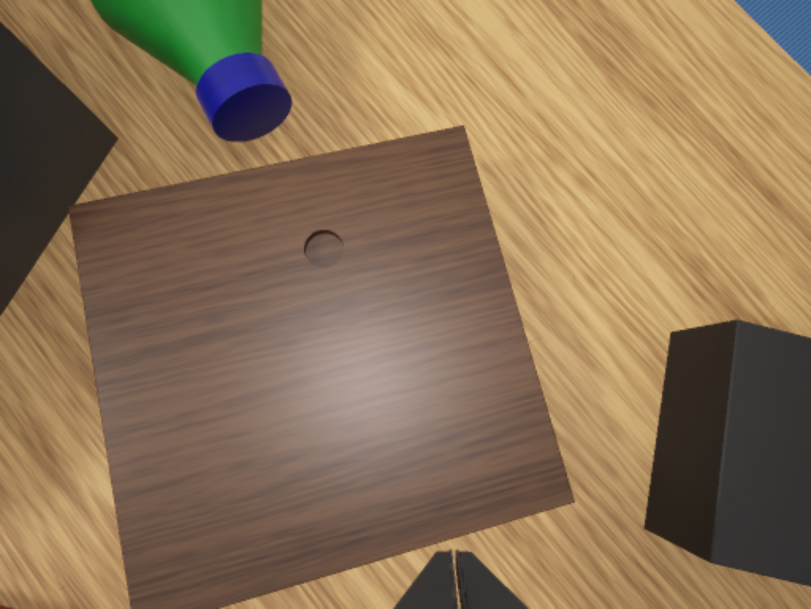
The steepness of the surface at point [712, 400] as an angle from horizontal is 90 degrees.
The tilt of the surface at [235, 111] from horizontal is 90 degrees.
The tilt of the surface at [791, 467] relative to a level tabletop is 0 degrees.
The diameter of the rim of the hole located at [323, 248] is 1.3 cm.
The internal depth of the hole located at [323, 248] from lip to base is 0.4 cm.
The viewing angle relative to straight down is 10 degrees.
